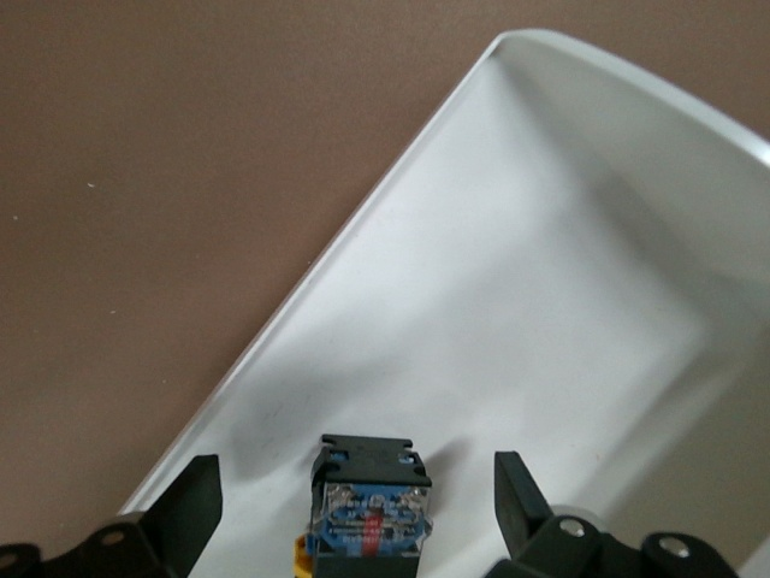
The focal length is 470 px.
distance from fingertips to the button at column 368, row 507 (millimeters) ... 26
